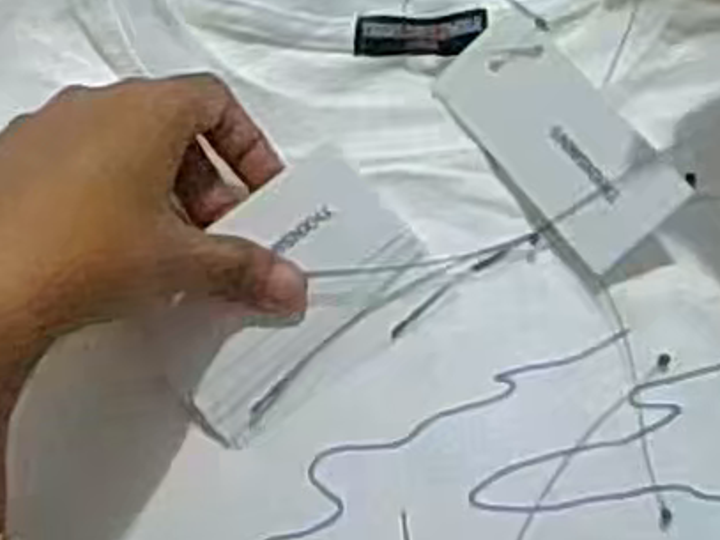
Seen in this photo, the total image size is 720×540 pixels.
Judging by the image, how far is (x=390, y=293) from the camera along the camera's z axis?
1.328 feet

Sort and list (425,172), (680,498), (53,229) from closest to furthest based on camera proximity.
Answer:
(53,229)
(680,498)
(425,172)

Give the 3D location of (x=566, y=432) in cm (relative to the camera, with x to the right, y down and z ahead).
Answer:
(6.3, 5.0, 38.1)

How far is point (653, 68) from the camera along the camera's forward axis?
0.43 m

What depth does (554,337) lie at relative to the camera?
0.39 m

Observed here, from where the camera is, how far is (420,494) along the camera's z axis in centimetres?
37.9

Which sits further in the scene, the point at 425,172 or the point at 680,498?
the point at 425,172

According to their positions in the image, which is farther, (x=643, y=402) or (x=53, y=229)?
(x=643, y=402)

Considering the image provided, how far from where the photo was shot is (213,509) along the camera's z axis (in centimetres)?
38.7

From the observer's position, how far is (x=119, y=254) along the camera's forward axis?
13.11 inches

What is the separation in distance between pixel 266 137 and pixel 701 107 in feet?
0.48

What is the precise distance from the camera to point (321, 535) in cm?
37.9

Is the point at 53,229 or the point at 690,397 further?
the point at 690,397

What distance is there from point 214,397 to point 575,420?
0.370 ft

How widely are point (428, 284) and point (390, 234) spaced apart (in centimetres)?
2.1

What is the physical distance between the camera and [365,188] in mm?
411

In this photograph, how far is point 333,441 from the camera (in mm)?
389

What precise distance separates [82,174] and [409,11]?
0.15 metres

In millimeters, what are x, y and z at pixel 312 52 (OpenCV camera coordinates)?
(-16, -75, 428)

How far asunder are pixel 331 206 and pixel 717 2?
5.87 inches

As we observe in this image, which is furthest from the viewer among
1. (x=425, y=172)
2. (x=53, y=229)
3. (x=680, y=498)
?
(x=425, y=172)

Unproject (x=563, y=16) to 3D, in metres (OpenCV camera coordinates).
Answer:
(0.069, -0.085, 0.420)

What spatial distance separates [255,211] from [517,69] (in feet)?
0.33
